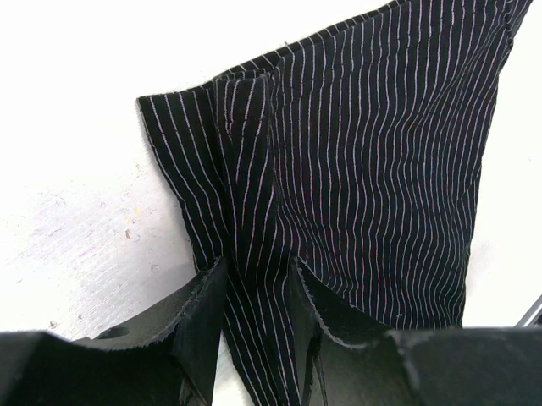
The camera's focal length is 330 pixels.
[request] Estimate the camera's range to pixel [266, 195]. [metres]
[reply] 0.142 metres.
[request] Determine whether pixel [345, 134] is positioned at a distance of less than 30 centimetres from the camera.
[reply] Yes.
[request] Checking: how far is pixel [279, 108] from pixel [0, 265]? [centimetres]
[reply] 11.8 centimetres.
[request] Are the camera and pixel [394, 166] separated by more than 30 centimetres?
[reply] No.
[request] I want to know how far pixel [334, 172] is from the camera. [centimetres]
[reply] 16.5 centimetres.
